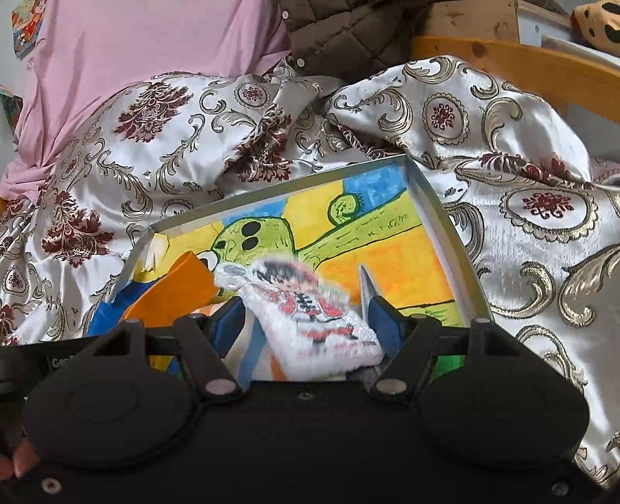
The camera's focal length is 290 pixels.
Question: Checking: how far is pixel column 425, row 363 from my camera right now in inches? Just the number.
Answer: 2.7

Question: Compared with pixel column 290, row 423, is pixel column 191, row 344 closer to the camera? Reply YES or NO.
Answer: NO

Question: Give the depth of pixel column 496, row 360 relative to the camera. Give it in inches. Just the number.
Answer: 2.4

Question: How far is pixel column 290, row 423 from pixel column 191, row 344 in inches? Just the number.
Answer: 1.7

Question: Work out how far pixel column 503, row 378 is from the camera's viewpoint. Give it in inches. Just the number.
Answer: 2.1

Question: In this photo, does pixel column 138, row 399 lie less than 1.4 in from the point the shot was taken from? Reply YES or NO.
Answer: NO

Question: Depth to pixel column 164, row 450, please. Give it in inches. Just the number.
Answer: 1.5

